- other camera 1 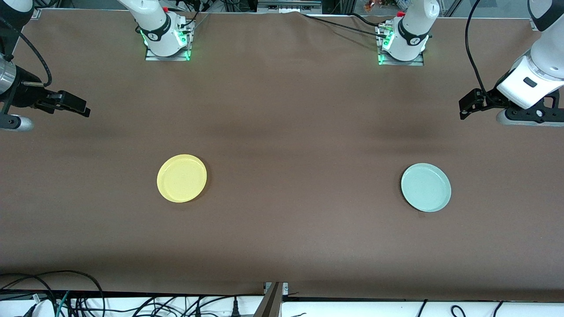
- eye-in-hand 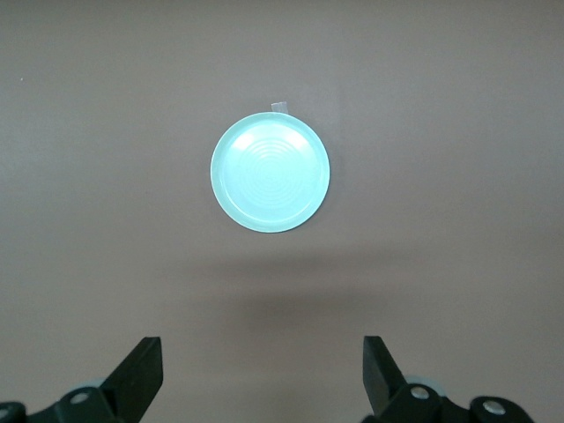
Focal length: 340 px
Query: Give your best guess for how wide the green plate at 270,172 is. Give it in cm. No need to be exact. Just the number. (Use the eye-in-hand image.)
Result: 19
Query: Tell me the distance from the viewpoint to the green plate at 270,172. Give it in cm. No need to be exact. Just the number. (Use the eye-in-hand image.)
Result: 54
